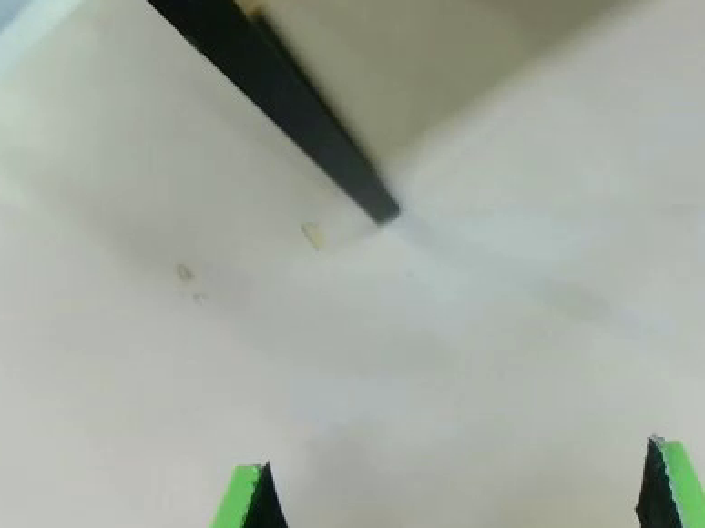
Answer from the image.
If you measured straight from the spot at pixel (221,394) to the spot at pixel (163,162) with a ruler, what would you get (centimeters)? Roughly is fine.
It's about 11 cm.

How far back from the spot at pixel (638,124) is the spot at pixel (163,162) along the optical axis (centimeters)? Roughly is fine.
The spot at pixel (163,162) is 5 cm farther back.

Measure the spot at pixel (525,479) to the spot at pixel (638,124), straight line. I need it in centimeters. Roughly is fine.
They're about 15 cm apart.

